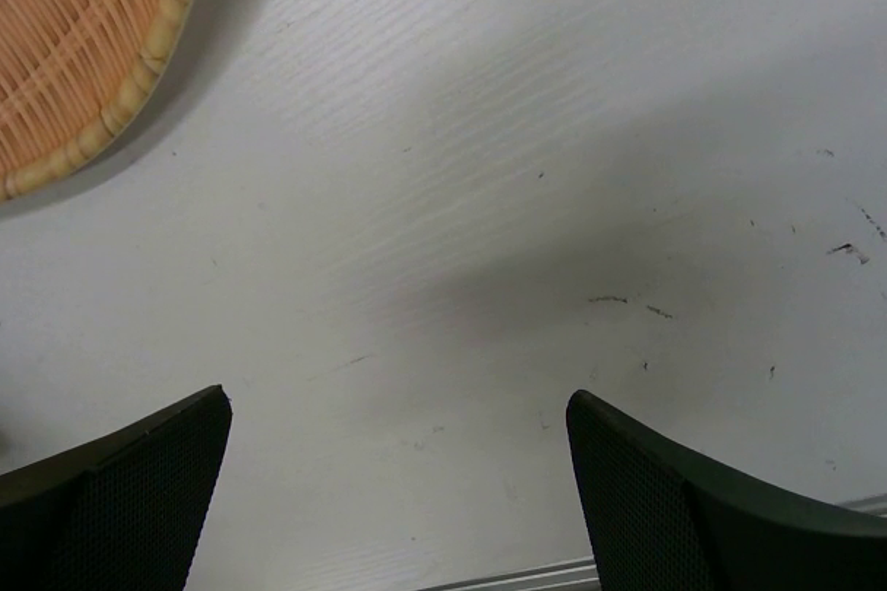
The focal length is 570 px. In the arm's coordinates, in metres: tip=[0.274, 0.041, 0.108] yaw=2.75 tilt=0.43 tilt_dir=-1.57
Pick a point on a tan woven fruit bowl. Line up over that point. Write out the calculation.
Tan woven fruit bowl: at (62, 57)
Where the gripper would land: (447, 262)
Offset right in the image ≈ -0.142 m
Offset up in the image ≈ 0.077 m
Image right, in the arm's axes = (cos(yaw), sin(yaw)) = (cos(2.75), sin(2.75)) = (-0.924, 0.382)
Image up, in the arm's axes = (-sin(yaw), cos(yaw)) = (-0.382, -0.924)
Move = offset right * image right + offset up * image up = -0.142 * (-0.924, 0.382) + 0.077 * (-0.382, -0.924) = (0.102, -0.125) m
Goal = tip + move = (0.274, 0.041) + (0.102, -0.125) = (0.376, -0.084) m
Length of the move = sqrt(0.102^2 + (-0.125)^2) = 0.161 m
Lined up to begin with (within 0.02 m)? 0.161 >= 0.02, so no
